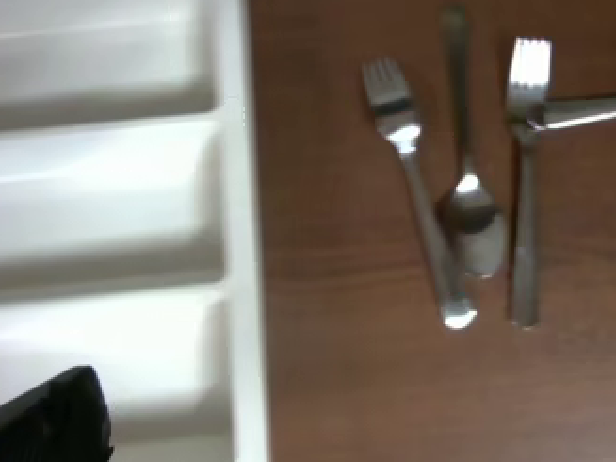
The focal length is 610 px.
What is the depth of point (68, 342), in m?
0.387
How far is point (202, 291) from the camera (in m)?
0.353
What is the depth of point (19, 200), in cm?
40.9
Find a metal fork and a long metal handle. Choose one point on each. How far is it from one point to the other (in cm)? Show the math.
Metal fork: pixel (532, 49), depth ≈ 42.9 cm
Long metal handle: pixel (456, 310), depth ≈ 39.6 cm
Offset in the image plane ≈ 18.4 cm
Depth offset = 42.9 − 39.6 = 3.3 cm
Straight-line distance = √(offset in the image plane² + depth offset²) = √(18.4² + 3.3²) = 18.7 cm
